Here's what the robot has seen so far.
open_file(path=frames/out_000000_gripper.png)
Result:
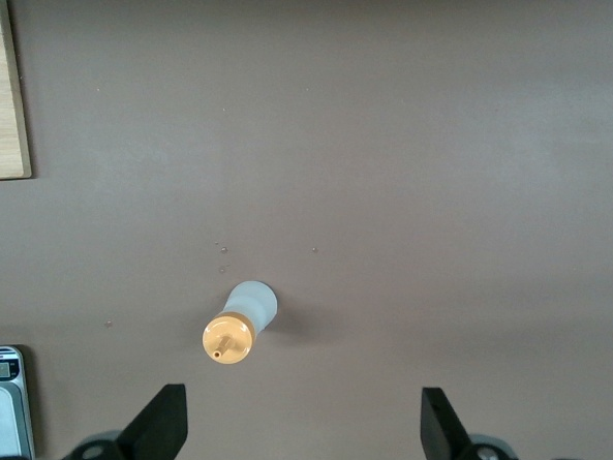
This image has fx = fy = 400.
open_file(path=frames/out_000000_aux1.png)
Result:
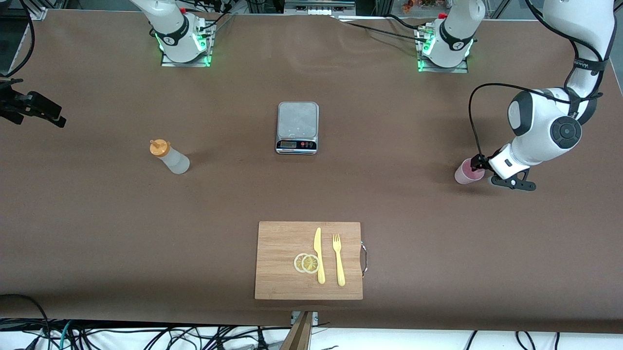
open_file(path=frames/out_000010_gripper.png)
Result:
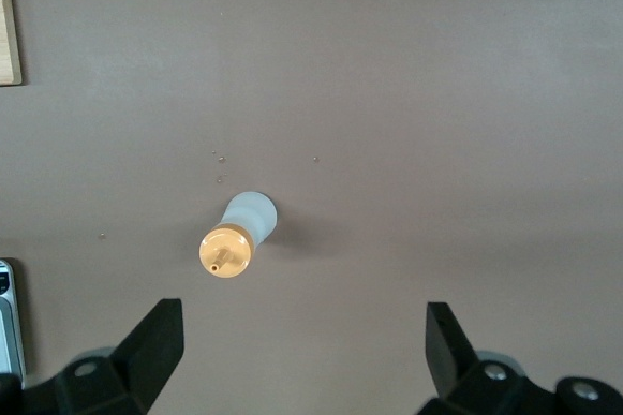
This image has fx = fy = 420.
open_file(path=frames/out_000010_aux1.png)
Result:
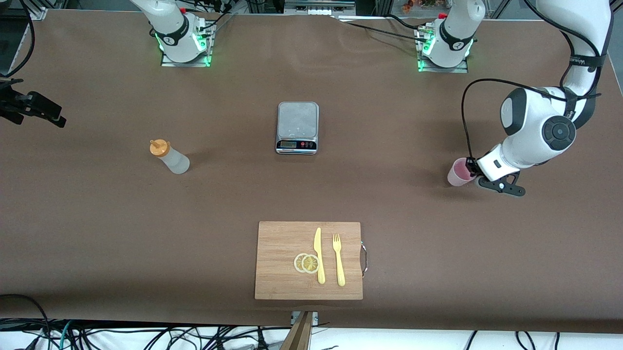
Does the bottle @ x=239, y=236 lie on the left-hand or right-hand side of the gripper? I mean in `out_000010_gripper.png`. Left
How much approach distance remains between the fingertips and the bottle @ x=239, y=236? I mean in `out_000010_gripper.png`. 25.8 cm
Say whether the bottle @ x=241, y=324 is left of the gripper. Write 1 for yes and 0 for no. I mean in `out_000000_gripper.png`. 1
